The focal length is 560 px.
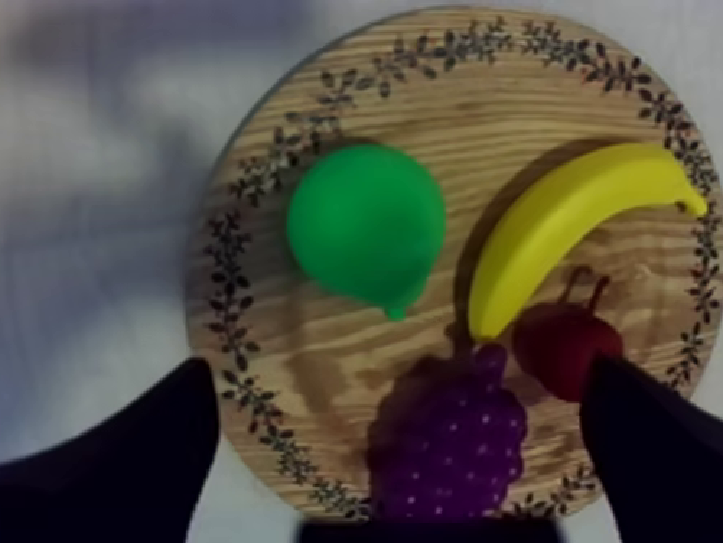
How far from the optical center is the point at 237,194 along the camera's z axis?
0.271 metres

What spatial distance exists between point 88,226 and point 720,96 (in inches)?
15.64

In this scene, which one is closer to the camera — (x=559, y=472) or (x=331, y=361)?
(x=331, y=361)

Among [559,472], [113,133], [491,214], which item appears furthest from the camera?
[559,472]

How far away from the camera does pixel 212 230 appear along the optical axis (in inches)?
10.75

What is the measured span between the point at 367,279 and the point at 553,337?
0.115 meters

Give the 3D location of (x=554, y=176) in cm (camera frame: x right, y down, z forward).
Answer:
(10.1, -5.0, 27.7)

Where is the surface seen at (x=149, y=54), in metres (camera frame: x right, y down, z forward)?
(-0.110, -0.111, 0.256)

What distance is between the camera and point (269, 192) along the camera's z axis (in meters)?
0.275

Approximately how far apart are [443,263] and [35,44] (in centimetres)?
25.8

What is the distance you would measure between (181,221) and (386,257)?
0.111 meters

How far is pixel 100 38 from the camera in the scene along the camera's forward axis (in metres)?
0.250

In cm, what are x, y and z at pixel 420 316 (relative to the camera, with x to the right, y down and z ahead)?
(3.3, 2.5, 31.2)

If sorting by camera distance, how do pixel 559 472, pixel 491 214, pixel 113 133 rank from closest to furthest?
pixel 113 133 < pixel 491 214 < pixel 559 472

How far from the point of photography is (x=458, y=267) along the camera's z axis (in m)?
0.308

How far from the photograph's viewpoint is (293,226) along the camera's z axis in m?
0.249

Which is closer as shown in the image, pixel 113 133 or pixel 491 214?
pixel 113 133

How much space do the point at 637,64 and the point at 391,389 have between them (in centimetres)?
24.4

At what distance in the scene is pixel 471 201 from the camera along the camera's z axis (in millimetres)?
298

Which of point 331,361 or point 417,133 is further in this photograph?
point 331,361

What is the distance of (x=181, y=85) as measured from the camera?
10.34 inches

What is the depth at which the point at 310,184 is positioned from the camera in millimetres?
242

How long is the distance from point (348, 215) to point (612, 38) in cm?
19.8
